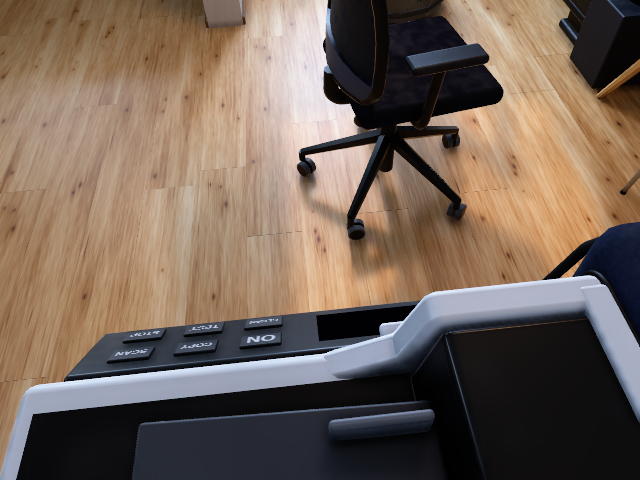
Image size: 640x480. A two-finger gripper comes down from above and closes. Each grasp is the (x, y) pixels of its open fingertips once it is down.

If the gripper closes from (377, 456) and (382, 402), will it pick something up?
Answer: Yes

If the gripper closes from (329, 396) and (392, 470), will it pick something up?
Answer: Yes

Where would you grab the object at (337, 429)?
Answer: [[373, 405], [381, 454]]

